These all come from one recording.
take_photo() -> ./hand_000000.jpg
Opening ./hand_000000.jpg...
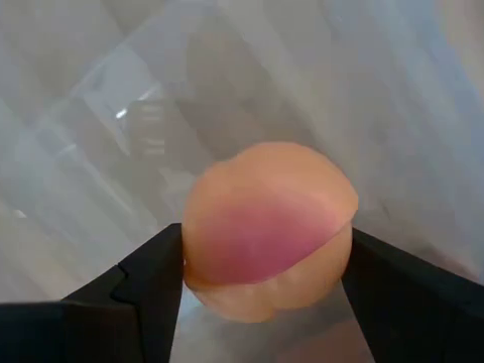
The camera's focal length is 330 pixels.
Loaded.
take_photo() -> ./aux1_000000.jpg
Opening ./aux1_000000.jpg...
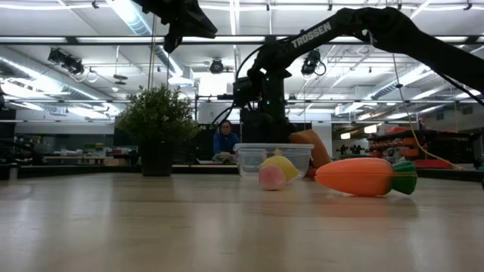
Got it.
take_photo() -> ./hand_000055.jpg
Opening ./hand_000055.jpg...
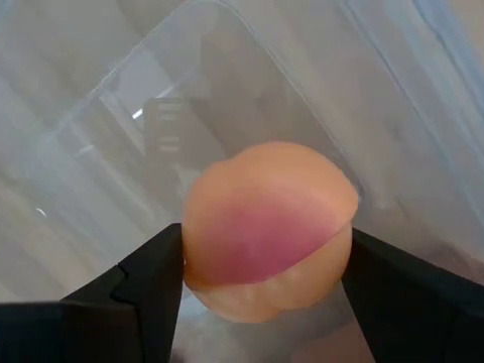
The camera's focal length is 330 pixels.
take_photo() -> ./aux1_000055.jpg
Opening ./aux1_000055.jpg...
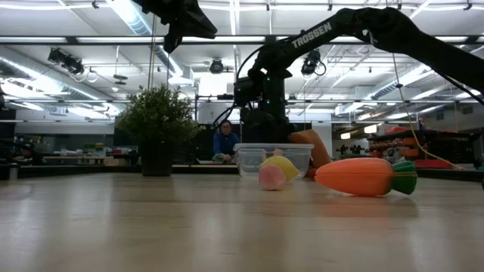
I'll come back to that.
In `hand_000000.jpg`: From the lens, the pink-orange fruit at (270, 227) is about 9.0 centimetres away.
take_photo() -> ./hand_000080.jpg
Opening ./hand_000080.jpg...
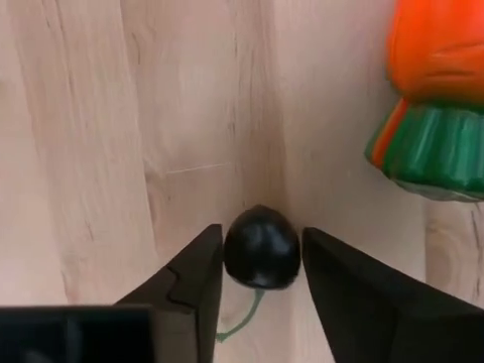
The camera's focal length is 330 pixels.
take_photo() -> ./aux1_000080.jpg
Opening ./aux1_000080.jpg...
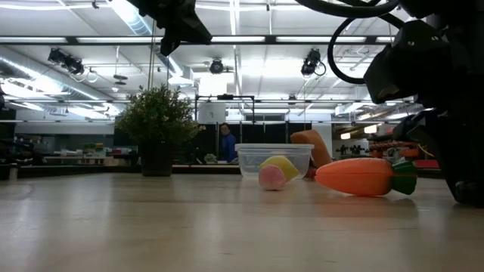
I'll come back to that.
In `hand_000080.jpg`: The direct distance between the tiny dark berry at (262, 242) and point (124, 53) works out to 8.2 centimetres.
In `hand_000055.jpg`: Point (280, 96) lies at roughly 14.1 centimetres from the camera.
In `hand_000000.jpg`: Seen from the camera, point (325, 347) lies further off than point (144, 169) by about 4.3 centimetres.
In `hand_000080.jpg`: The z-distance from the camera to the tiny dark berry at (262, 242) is 10.2 centimetres.
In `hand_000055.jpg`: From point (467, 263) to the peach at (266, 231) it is 13.7 centimetres.
